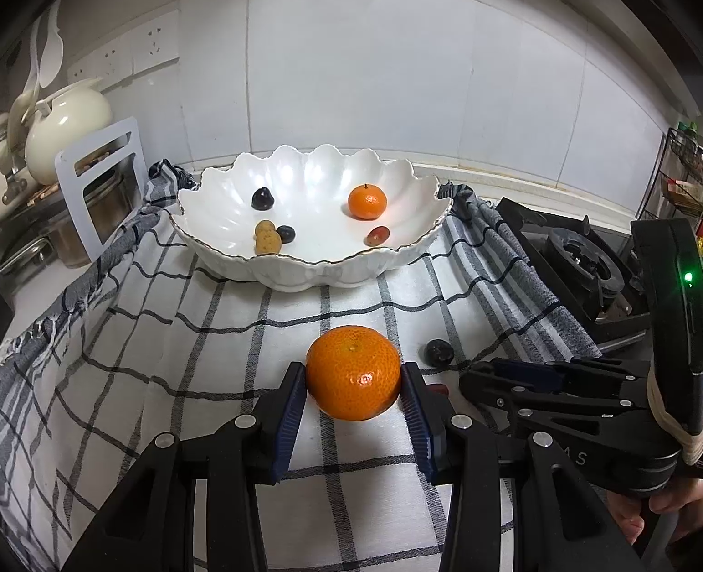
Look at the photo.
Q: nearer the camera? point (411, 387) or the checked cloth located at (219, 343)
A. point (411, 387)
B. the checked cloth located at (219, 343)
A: A. point (411, 387)
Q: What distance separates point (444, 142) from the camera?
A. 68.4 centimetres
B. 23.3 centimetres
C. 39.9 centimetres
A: C. 39.9 centimetres
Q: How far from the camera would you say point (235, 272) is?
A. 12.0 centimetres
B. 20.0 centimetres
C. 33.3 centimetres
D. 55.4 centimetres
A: B. 20.0 centimetres
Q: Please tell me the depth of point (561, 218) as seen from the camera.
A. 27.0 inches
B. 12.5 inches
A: B. 12.5 inches
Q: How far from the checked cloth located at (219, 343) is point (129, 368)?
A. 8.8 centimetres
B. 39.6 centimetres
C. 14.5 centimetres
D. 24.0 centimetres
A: A. 8.8 centimetres
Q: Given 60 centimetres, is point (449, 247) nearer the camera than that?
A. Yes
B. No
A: A. Yes
